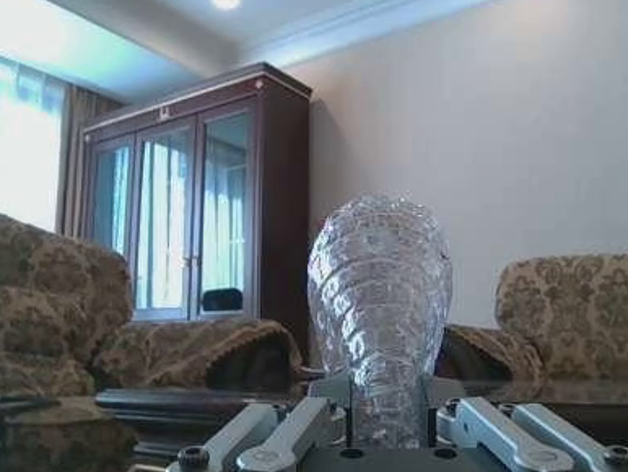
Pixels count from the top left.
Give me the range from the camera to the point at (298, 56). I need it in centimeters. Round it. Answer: I'd say 377 cm.
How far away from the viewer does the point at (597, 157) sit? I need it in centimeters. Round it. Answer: 262 cm or so.
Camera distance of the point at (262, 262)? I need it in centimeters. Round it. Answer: Its depth is about 315 cm.
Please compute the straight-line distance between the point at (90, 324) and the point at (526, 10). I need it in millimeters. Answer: I get 2347 mm.
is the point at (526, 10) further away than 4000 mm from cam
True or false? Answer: False
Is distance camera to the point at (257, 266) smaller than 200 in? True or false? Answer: True
